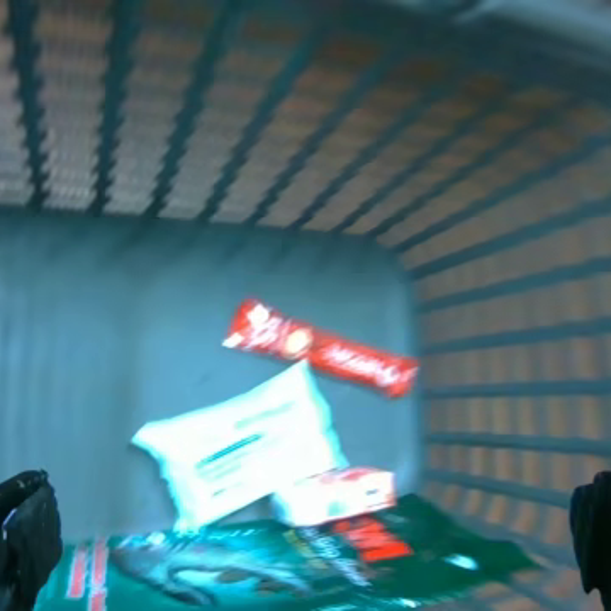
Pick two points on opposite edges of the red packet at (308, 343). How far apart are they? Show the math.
Real size ≈ 15.4 cm
Endpoints: (233, 321), (415, 376)
Size in the image = sqrt((415 - 233)^2 + (376 - 321)^2) = 190 px
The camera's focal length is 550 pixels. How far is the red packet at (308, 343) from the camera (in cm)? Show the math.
Depth = focal length * real size / size in the image = 550 * 15.4 / 190 = 44.6 cm
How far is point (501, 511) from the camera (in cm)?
36.6
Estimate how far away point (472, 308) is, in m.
0.404
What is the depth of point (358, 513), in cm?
36.9
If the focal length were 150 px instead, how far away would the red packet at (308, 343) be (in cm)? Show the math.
Depth = focal length * real size / size in the image = 150 * 15.4 / 190 = 12.2 cm
